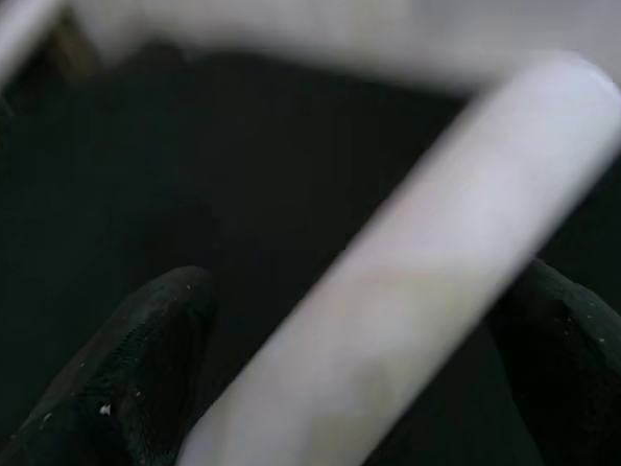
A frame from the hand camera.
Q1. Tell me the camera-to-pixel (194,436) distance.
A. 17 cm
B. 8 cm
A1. B. 8 cm

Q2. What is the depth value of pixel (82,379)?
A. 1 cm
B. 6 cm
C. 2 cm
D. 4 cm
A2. B. 6 cm

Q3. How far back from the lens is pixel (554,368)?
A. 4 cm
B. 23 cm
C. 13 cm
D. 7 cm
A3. D. 7 cm

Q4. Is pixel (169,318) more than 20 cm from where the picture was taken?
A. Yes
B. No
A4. B. No

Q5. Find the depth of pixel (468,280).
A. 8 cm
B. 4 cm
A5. A. 8 cm

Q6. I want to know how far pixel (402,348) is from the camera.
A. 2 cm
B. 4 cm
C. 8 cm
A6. C. 8 cm

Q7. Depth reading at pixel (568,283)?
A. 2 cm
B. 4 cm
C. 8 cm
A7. C. 8 cm

